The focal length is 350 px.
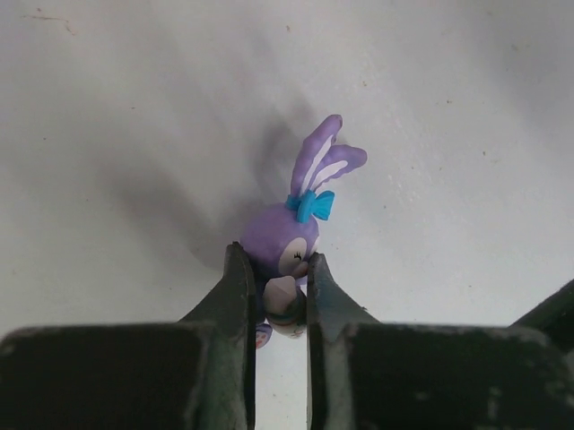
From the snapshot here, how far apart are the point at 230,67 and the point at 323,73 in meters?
0.040

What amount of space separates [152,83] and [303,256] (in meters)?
0.092

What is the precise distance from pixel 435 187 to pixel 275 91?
0.091 metres

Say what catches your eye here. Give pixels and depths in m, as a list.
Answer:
- purple rabbit (285,235): 0.129 m

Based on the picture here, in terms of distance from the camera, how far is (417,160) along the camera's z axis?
0.169 metres

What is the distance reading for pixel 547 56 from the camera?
168mm

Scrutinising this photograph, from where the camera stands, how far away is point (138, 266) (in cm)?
15.8

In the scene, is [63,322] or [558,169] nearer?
[63,322]

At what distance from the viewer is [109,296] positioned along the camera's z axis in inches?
6.28

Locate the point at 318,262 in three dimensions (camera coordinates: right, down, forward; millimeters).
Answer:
(10, 16, 127)

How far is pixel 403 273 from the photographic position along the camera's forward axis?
7.23 inches

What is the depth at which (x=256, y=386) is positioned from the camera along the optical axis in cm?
18.6

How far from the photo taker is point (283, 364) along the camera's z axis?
7.27 inches

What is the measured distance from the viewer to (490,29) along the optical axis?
159 mm

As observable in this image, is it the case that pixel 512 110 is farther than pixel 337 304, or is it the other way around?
pixel 512 110

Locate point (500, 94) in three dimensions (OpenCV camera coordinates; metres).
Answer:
(0.102, -0.060, 0.168)

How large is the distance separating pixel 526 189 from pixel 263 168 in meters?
0.140
